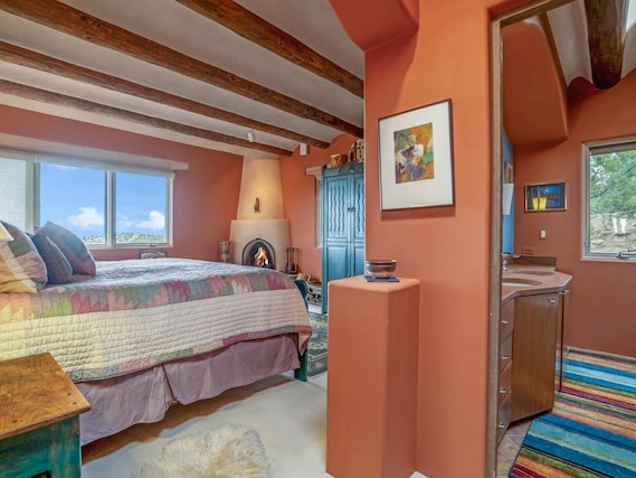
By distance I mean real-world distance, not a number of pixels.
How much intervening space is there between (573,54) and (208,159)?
479 centimetres

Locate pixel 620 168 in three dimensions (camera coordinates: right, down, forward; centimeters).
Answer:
(287, -67, 324)

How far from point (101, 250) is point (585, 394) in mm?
5312

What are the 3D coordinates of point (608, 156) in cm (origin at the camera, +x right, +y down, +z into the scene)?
(281, -80, 330)

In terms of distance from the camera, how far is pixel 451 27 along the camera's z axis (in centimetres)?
147

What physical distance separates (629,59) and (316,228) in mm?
4053

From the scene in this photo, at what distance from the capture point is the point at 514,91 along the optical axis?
2.89 metres

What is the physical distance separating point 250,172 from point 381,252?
4522 millimetres

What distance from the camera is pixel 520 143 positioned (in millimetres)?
3656

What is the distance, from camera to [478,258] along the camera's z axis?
1.42m

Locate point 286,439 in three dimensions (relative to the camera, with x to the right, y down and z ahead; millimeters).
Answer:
(-176, 1116, 1880)

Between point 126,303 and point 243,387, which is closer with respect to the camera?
point 126,303

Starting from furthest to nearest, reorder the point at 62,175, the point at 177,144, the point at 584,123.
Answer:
the point at 177,144, the point at 62,175, the point at 584,123

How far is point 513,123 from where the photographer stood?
10.9 feet

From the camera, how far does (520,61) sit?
8.12ft

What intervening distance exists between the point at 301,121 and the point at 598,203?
3499mm

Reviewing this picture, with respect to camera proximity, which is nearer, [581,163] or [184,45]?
[184,45]

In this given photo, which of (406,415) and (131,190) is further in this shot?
(131,190)

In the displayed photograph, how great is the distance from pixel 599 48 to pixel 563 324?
206 cm

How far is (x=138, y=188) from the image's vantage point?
16.1 feet

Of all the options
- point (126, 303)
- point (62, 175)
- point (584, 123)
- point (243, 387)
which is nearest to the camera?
point (126, 303)

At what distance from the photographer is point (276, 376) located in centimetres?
270

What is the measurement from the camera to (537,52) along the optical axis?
92.5 inches
